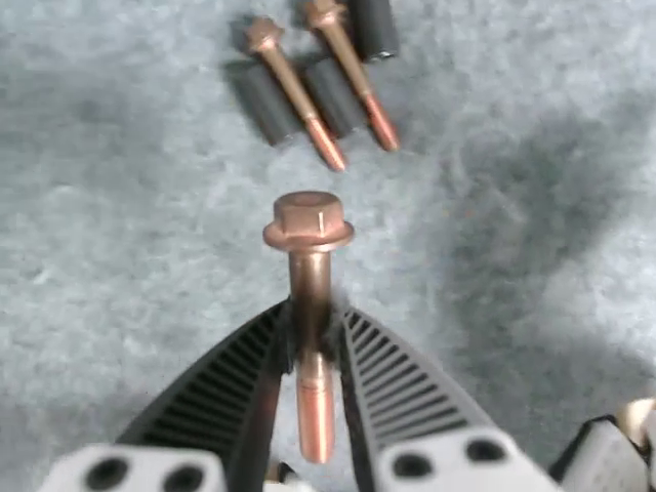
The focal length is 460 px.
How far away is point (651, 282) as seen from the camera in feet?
0.79

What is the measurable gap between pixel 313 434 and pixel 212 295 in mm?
125

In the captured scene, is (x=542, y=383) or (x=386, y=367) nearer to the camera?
(x=386, y=367)

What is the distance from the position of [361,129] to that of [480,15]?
0.242 ft

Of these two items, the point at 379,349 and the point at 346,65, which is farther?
the point at 346,65

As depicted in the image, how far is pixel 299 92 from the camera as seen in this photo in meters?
0.21

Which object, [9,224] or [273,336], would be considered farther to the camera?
[9,224]

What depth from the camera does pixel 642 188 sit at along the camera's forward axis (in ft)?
0.76

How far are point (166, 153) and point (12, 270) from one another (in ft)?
0.32

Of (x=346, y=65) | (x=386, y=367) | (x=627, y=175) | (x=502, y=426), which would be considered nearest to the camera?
(x=386, y=367)

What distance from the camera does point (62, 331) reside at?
234 millimetres

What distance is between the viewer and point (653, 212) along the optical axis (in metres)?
0.23

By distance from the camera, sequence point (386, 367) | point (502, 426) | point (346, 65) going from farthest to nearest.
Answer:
point (502, 426), point (346, 65), point (386, 367)

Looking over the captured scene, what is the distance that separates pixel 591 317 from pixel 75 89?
27.8 cm

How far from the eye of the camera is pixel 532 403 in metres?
0.25

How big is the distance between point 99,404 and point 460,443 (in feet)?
0.74

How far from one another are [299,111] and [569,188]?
0.451 ft

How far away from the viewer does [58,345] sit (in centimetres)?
23.5

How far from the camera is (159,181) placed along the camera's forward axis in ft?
0.73

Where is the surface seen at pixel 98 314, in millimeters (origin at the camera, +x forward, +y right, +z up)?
(233, -115, -35)

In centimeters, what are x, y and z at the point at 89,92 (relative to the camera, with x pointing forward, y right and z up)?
(21.4, -11.0, 7.0)

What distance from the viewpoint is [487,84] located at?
21.9cm

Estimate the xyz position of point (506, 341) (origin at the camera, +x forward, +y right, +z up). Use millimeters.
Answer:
(243, 94, -51)
